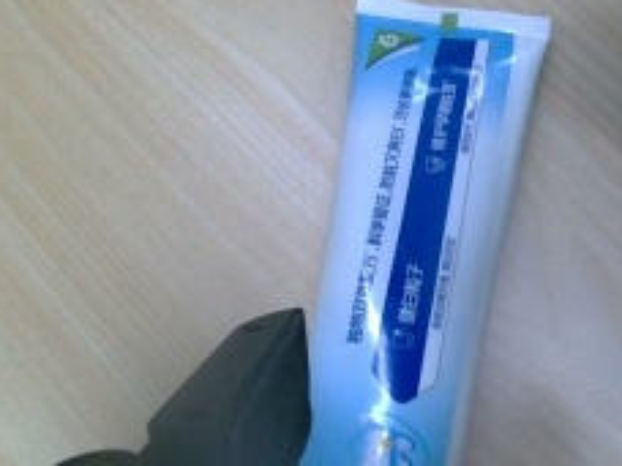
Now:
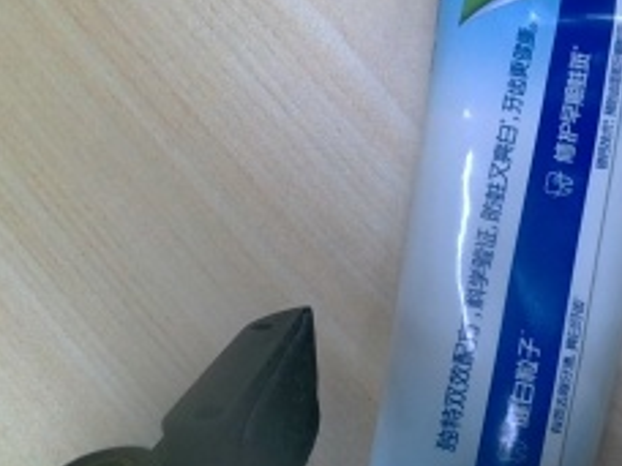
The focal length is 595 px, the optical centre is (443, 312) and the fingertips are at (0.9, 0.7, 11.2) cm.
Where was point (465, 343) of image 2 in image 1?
[367, 269]
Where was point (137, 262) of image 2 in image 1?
[129, 253]
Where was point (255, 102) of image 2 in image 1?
[221, 134]
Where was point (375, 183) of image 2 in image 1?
[310, 187]
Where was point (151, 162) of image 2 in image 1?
[143, 180]
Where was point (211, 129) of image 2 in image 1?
[188, 154]
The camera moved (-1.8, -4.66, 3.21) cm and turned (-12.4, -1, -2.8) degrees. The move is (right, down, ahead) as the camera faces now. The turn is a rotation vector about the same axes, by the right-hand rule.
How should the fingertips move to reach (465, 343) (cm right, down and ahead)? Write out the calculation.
Match in image 1: (367, 269)
Lens distortion: small
Without the rotation = (367, 269) rotated by (12.4, 1, 2.8) degrees = (380, 132)
Parallax in y = 132 - 343 = -211 px
Pixels from centre = 132 - 312 = -180 px
Depth = (focal length * move down - pixels from centre * move ahead) / parallax = (595 * (-4.66) - (-180) * 3.21) / (-211) = (-2772.7 - (-577.8)) / (-211) = -2194.9 / (-211) = 10.4 cm
Right of the camera = (x - centre x) * depth / focal length = (465 - 443) * 10.4 / 595 = 0.4 cm
Down from the camera = (y - centre y) * depth / focal length = (343 - 312) * 10.4 / 595 = 0.5 cm
From the fingertips = (right, down, depth) - fingertips = (0.4, 0.5, 10.4) - (0.9, 0.7, 11.2) = (-0.5, -0.2, -0.8) cm
Between the fingers? yes
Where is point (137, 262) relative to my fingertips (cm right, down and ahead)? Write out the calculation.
Match in image 1: (129, 253)
Lens distortion: small
Without the rotation = (129, 253) rotated by (12.4, 1, 2.8) degrees = (134, 103)
Parallax in y = 103 - 262 = -159 px
Pixels from centre = 103 - 312 = -209 px
Depth = (focal length * move down - pixels from centre * move ahead) / parallax = (595 * (-4.66) - (-209) * 3.21) / (-159) = (-2772.7 - (-670.89)) / (-159) = -2101.81 / (-159) = 13.2 cm
Right of the camera = (x - centre x) * depth / focal length = (137 - 443) * 13.2 / 595 = -6.8 cm
Down from the camera = (y - centre y) * depth / focal length = (262 - 312) * 13.2 / 595 = -1.1 cm
From the fingertips = (right, down, depth) - fingertips = (-6.8, -1.1, 13.2) - (0.9, 0.7, 11.2) = (-7.7, -1.8, 2.0) cm
Between the fingers? no
